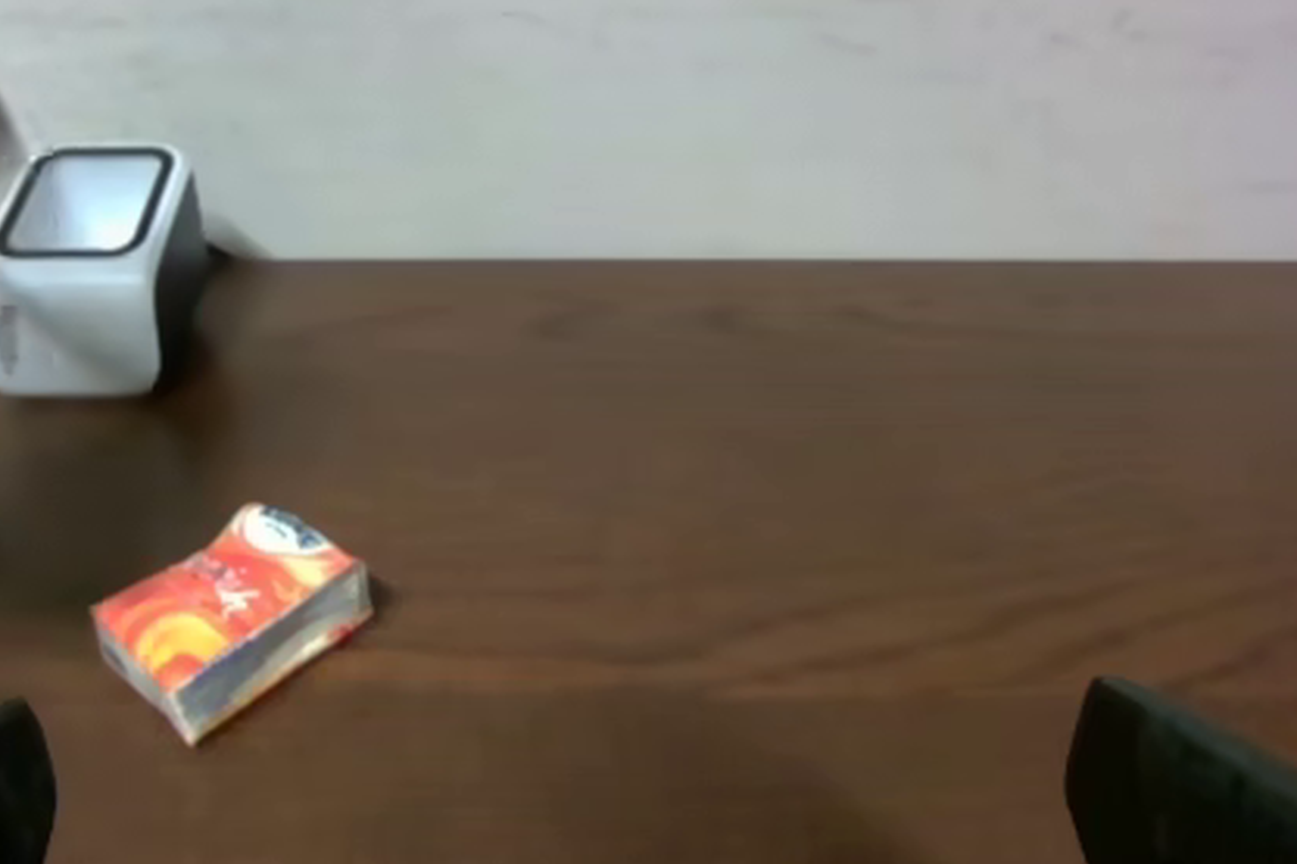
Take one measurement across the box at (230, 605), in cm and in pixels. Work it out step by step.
Actual size: about 4.9 cm
Edge pixels: (194, 554), (282, 679)
Apparent size = sqrt((282 - 194)^2 + (679 - 554)^2) = 153 px
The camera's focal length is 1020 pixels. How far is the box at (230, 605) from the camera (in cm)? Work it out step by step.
Distance = focal length * actual size / apparent size = 1020 * 4.9 / 153 = 32.7 cm
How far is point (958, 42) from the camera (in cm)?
53.4
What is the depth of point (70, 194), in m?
0.48
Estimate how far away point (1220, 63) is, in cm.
53.8
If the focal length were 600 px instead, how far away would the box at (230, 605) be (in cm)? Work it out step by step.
Distance = focal length * actual size / apparent size = 600 * 4.9 / 153 = 19.2 cm
